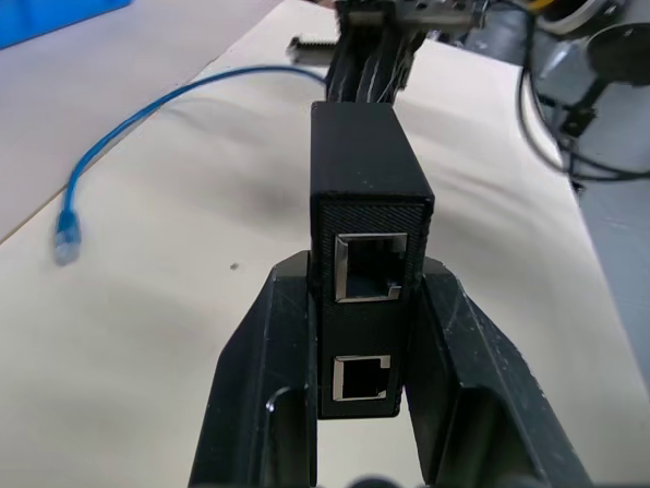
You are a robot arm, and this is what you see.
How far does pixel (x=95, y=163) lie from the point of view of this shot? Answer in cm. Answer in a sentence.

Pixel (x=95, y=163) is at a depth of 29.1 cm.

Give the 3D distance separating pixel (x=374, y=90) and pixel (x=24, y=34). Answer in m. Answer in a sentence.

The estimated distance from pixel (x=24, y=34) to pixel (x=374, y=90) is 0.350 m.

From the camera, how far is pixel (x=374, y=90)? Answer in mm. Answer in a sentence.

Pixel (x=374, y=90) has a depth from the camera of 234 mm.

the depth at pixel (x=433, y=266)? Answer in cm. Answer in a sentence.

Pixel (x=433, y=266) sits 8.2 cm from the camera.

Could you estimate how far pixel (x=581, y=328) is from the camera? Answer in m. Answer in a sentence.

The estimated depth of pixel (x=581, y=328) from the camera is 0.280 m.

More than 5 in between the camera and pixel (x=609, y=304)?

yes

